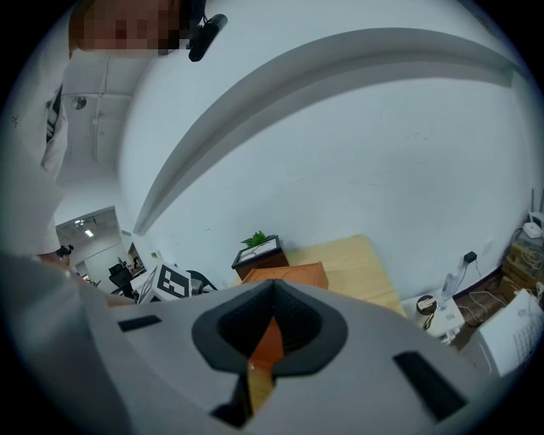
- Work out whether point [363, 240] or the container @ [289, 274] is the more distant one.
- point [363, 240]
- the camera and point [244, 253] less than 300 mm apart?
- no
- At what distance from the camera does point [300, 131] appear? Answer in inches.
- approximately 18.6 in
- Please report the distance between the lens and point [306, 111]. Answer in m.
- approximately 0.436 m
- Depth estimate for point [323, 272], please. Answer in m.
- approximately 0.328 m
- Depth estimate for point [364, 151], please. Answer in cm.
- approximately 40.4 cm
